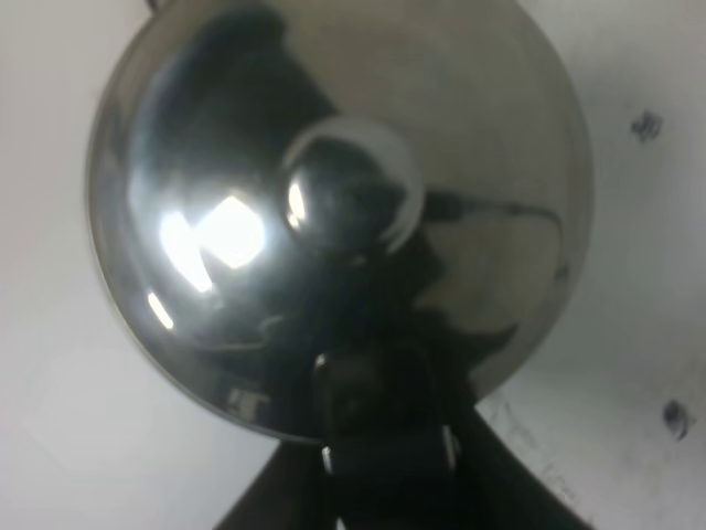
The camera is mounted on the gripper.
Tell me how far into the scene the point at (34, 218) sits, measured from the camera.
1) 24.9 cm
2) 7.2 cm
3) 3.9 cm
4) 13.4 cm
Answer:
1
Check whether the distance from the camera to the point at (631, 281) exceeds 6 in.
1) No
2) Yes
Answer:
2
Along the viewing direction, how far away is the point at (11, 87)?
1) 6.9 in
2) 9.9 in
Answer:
2
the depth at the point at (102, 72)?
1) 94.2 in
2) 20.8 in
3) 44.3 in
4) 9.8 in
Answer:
4
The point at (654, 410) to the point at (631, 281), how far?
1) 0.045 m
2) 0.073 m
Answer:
1
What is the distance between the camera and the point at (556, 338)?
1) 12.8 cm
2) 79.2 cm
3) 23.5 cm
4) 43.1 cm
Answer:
3
